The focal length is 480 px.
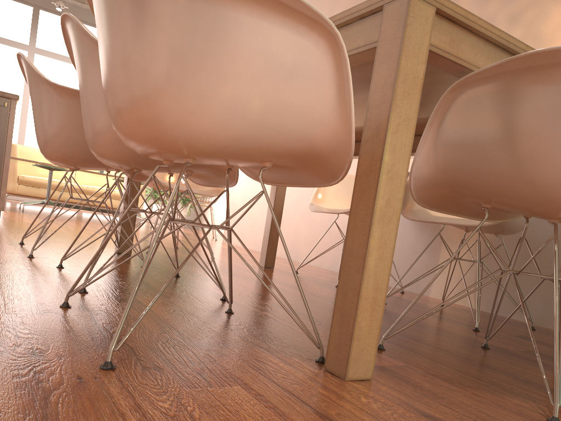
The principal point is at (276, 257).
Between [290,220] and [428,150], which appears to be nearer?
[428,150]

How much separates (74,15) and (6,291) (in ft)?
26.8

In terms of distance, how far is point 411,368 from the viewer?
1.19m

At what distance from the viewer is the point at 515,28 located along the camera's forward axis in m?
2.66

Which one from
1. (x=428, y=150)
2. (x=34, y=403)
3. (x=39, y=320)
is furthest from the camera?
(x=428, y=150)

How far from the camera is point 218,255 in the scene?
3.62 metres

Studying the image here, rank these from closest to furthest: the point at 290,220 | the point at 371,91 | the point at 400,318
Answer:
the point at 371,91
the point at 400,318
the point at 290,220

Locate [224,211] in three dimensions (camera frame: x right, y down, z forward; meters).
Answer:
(-0.78, -0.69, 7.25)

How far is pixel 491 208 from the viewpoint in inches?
54.5

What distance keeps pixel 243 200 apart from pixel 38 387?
180 inches

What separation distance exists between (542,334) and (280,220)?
1.68m

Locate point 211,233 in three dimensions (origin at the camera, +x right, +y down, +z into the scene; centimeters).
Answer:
(-98, -35, 721)

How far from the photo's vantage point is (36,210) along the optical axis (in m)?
6.09

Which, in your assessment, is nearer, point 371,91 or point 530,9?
point 371,91

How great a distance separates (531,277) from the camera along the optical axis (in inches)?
96.5

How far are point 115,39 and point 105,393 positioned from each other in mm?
669

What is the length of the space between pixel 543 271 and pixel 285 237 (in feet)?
7.89

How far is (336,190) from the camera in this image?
10.6 ft

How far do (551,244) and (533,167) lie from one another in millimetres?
1566

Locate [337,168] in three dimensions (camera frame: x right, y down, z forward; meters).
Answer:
(0.13, -0.20, 1.08)

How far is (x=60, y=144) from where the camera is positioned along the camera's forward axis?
209 centimetres

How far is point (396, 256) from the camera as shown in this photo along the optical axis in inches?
128
